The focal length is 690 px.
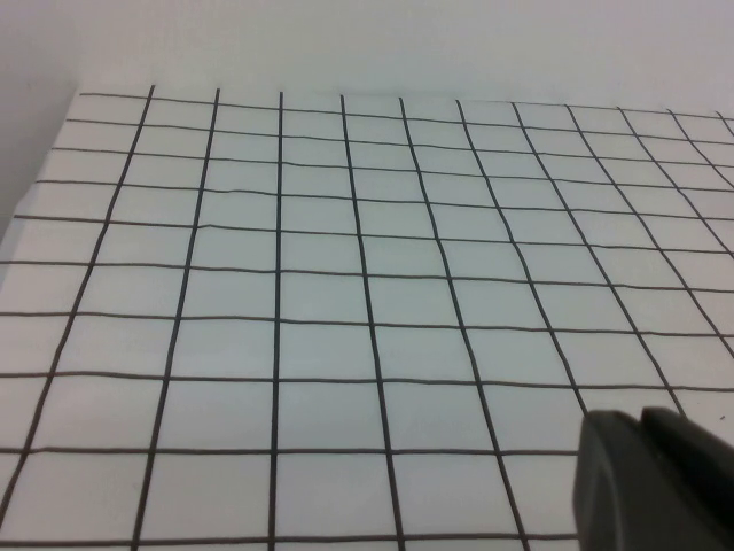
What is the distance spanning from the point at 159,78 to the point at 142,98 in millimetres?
22

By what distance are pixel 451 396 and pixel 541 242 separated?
0.597 ft

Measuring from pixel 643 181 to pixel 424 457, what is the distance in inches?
15.11

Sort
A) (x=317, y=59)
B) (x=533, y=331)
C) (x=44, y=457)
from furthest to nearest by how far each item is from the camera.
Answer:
1. (x=317, y=59)
2. (x=533, y=331)
3. (x=44, y=457)

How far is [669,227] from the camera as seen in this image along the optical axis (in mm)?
556

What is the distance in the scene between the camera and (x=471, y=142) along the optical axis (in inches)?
23.99

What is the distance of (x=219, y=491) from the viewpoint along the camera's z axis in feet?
1.012

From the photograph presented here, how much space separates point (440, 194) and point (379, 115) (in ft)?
0.411

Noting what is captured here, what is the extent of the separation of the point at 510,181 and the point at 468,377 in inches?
9.35

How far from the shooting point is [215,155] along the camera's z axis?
0.523 m

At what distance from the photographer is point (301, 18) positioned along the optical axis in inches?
22.11

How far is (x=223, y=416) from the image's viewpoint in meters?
0.340

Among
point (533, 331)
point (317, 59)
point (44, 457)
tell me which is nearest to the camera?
point (44, 457)

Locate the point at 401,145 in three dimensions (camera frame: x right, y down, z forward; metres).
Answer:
(0.033, -0.123, 0.586)

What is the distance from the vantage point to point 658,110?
0.676 meters

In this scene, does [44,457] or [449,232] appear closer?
[44,457]

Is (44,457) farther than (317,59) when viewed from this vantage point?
No

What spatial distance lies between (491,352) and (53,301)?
24.6 centimetres

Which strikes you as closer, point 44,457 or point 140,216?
point 44,457

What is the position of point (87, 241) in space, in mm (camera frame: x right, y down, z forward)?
(-167, -30, 426)

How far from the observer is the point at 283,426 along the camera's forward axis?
0.340m

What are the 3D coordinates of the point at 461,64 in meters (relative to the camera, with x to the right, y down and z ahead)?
(0.086, -0.197, 0.609)

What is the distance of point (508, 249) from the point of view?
492 mm
